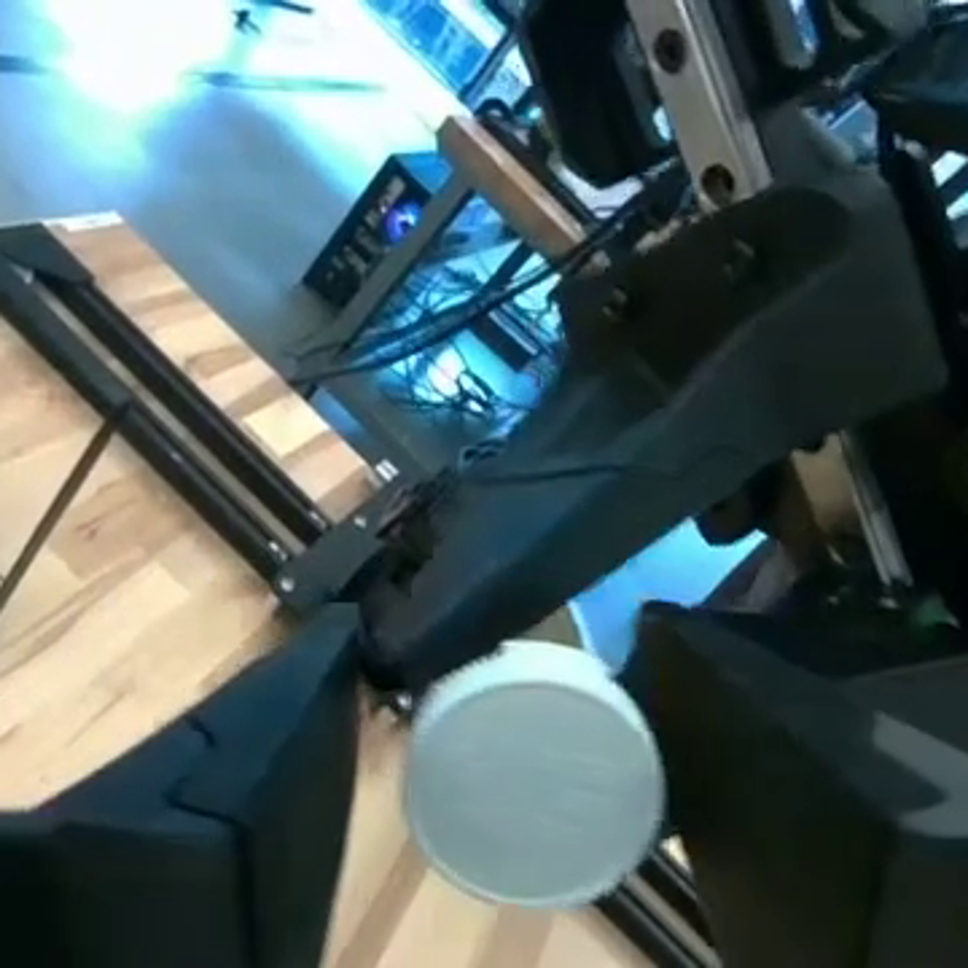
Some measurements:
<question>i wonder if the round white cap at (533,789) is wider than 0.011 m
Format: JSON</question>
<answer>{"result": true}</answer>
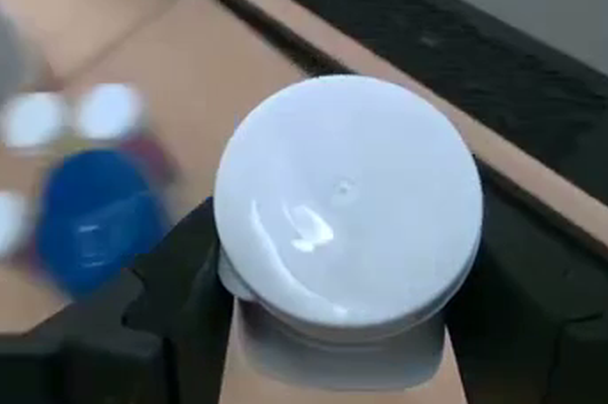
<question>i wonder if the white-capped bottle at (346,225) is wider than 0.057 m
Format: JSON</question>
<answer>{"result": false}</answer>
